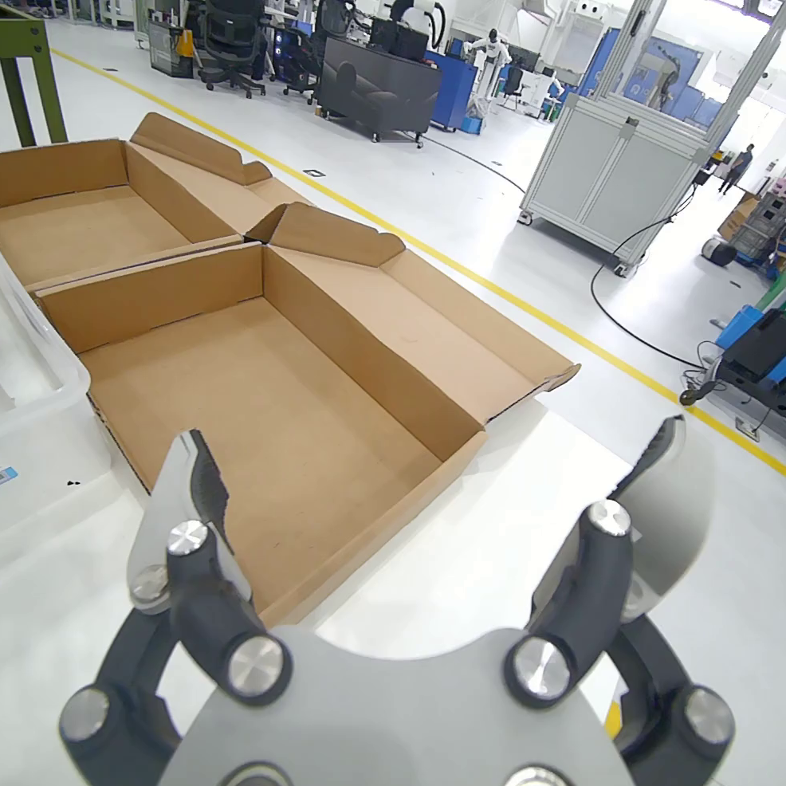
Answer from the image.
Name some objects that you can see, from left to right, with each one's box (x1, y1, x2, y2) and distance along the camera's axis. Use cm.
open brown cardboard box: [37, 203, 578, 624]; 40.8 cm
black office chair: [198, 0, 267, 99]; 316.0 cm
large display screen: [317, 37, 442, 132]; 312.1 cm
blue cabinet: [426, 52, 477, 130]; 431.7 cm
white humanoid robot: [467, 28, 511, 108]; 513.5 cm
black office chair: [503, 64, 523, 110]; 595.7 cm

